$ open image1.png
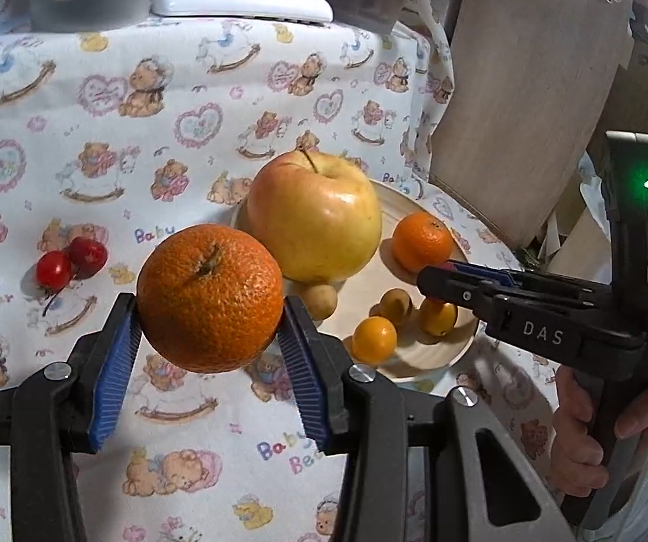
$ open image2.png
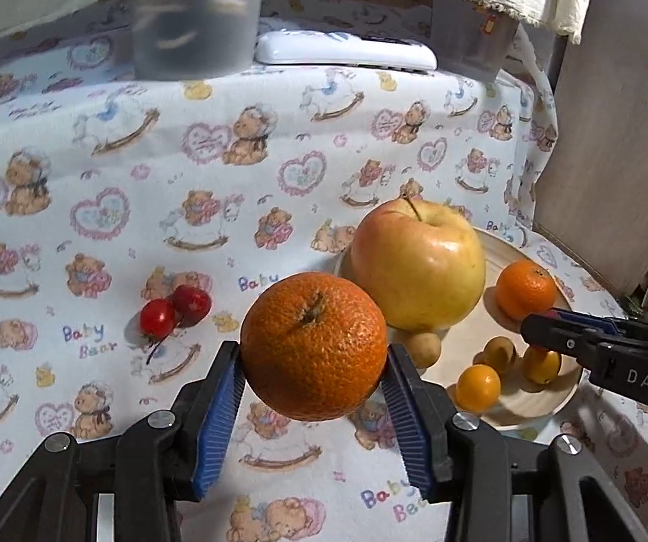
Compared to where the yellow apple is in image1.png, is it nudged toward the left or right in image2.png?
right
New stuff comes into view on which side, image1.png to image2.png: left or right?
left
